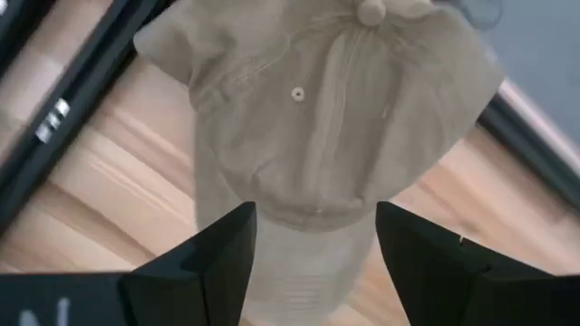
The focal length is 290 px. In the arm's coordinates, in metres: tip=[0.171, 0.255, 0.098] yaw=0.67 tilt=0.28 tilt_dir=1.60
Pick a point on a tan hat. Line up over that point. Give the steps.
Tan hat: pixel (343, 86)
Spot straight below the gripper: (294, 188)
Gap right in the picture: about 0.028 m
Gap up in the picture: about 0.057 m
Picture right, in the arm's axes = (cos(yaw), sin(yaw)) = (cos(0.67), sin(0.67)) = (0.784, 0.621)
Picture up, in the arm's axes = (-sin(yaw), cos(yaw)) = (-0.621, 0.784)
Move = gap right * picture right + gap up * picture up = 0.028 * (0.784, 0.621) + 0.057 * (-0.621, 0.784) = (-0.013, 0.062) m
New position = tip + move = (0.171, 0.255) + (-0.013, 0.062) = (0.158, 0.317) m
Distance to move = sqrt((-0.013)^2 + 0.062^2) = 0.063 m
Already lined up (within 0.02 m)? 0.063 >= 0.02, so no
